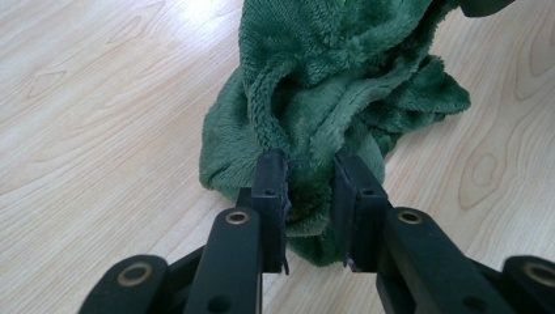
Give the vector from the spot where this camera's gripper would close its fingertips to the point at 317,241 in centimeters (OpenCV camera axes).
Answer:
(0.9, 3.2, 1.8)

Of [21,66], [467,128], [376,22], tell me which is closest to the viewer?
[376,22]

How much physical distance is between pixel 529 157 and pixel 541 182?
1.7 cm

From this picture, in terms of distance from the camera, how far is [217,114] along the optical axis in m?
0.135

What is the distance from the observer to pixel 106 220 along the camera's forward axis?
16.9 centimetres

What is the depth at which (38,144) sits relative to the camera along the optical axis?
0.189 m

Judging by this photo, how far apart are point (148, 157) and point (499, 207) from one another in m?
0.219

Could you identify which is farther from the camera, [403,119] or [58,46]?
[58,46]

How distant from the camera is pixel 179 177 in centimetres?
17.9

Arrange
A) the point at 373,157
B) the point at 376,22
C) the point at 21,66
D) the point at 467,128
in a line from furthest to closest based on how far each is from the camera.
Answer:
the point at 21,66 > the point at 467,128 > the point at 373,157 > the point at 376,22

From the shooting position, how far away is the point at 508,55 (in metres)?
0.215

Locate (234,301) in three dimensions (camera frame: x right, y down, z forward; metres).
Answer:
(-0.007, 0.025, 0.049)

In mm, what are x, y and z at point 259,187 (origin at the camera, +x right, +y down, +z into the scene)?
(-5, 8, 78)

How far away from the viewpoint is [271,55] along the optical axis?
10.4 centimetres

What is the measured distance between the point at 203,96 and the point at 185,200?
0.252 feet

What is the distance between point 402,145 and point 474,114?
5.9cm

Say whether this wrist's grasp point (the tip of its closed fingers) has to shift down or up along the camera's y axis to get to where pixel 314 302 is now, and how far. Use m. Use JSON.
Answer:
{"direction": "down", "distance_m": 0.070}

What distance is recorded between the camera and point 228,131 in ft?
0.416

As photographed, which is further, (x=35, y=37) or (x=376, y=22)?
(x=35, y=37)

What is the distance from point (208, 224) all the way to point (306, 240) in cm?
6.4

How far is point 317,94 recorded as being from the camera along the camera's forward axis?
0.100m

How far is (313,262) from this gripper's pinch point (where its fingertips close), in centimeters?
4.7

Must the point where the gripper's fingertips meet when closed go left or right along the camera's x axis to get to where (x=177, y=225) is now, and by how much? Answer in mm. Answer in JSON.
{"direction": "left", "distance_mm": 69}

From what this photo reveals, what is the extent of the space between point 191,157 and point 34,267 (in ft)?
0.344

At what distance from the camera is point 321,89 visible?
0.328 feet

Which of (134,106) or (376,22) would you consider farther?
(134,106)

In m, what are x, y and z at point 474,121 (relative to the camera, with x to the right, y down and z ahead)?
(0.134, -0.025, 0.193)
